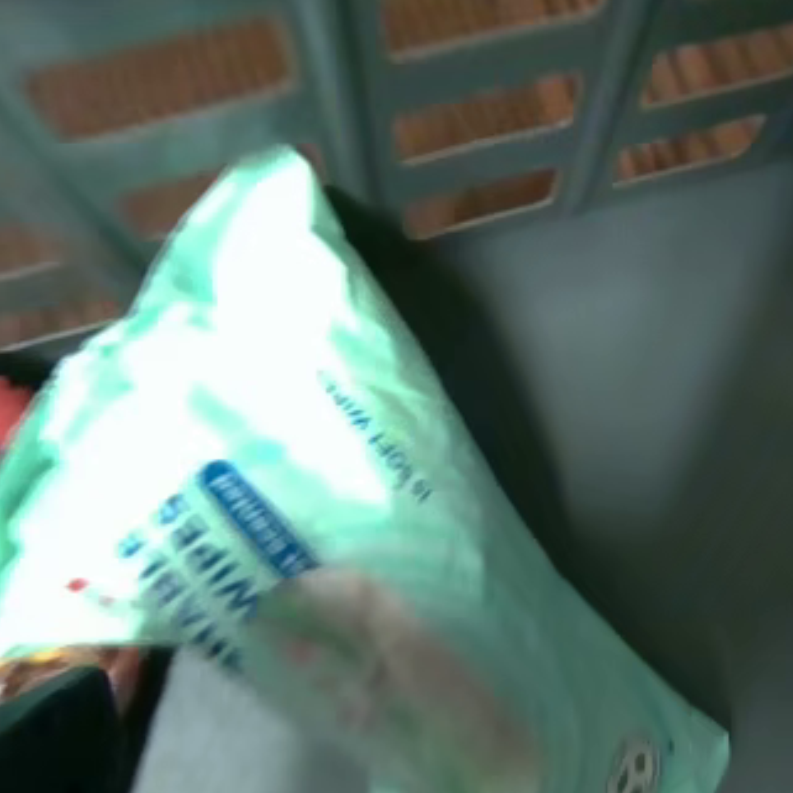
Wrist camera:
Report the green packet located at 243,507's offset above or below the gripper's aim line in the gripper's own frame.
2.1cm up

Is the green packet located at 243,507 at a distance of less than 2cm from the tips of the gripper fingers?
no

